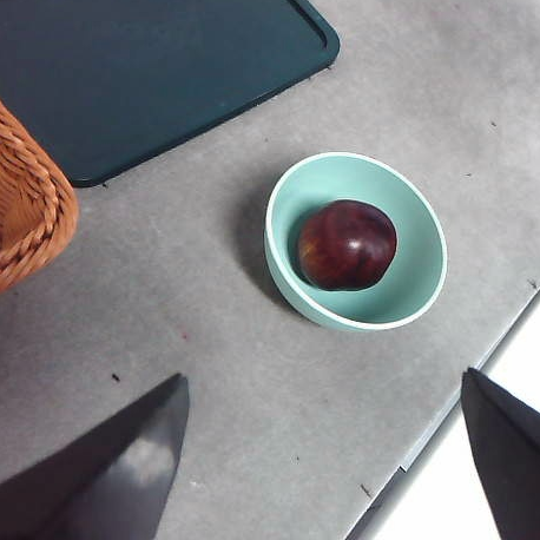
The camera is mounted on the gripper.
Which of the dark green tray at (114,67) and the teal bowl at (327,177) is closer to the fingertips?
the teal bowl
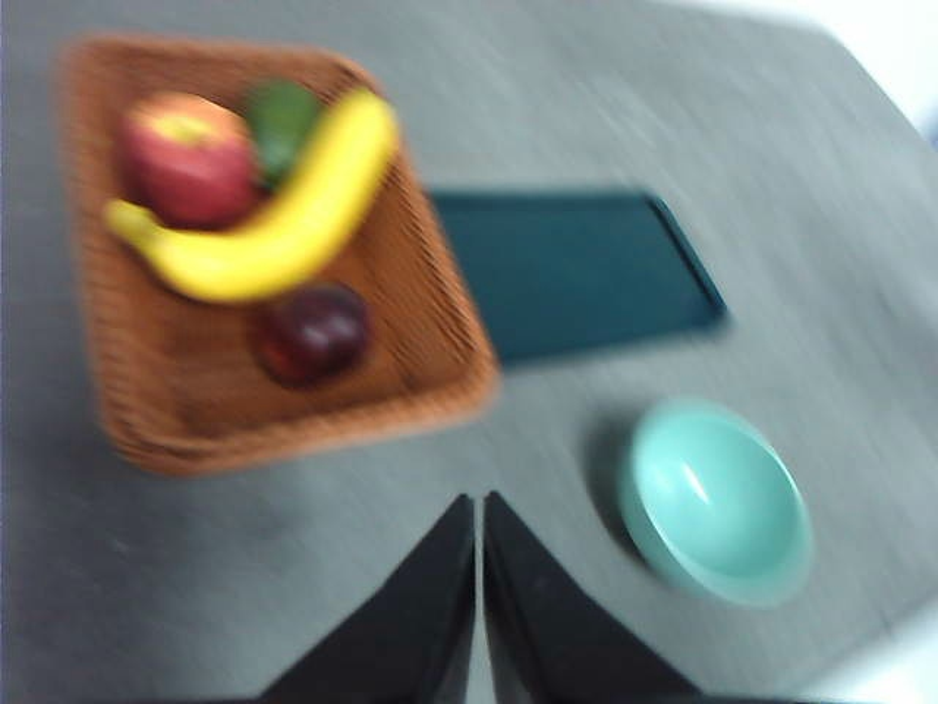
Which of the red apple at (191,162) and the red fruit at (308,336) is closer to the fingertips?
the red fruit
